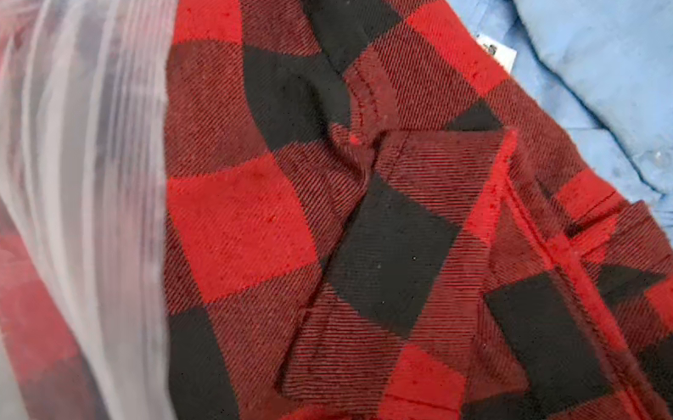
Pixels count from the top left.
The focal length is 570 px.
Guess how far the spot at x=471, y=326 is from the lens. A rough figure will do. Roughly 16 centimeters
depth of the spot at x=481, y=204
A rough figure will do. Roughly 17 centimeters
Tell me how much more distant the spot at x=541, y=81 is than the spot at x=256, y=310. A rough figure will do. Roughly 15 centimeters
Which is nearer to us in this shot, the spot at x=204, y=35 or the spot at x=441, y=33? The spot at x=204, y=35
Distance of the spot at x=340, y=241 from the lens? A rough figure will do. Roughly 16 centimeters
